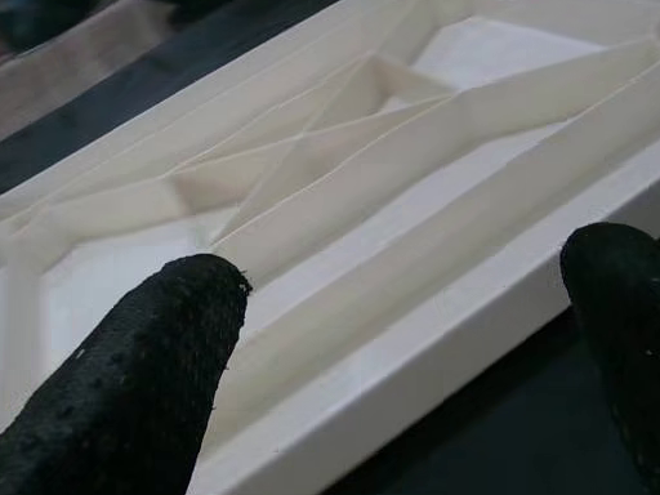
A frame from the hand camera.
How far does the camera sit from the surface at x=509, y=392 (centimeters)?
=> 15.9 cm
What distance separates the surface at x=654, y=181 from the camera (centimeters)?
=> 15.7 cm
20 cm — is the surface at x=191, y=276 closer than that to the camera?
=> yep
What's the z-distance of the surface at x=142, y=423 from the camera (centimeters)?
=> 6.6 cm
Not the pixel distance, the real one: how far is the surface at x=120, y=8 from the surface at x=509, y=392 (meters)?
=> 1.046 m
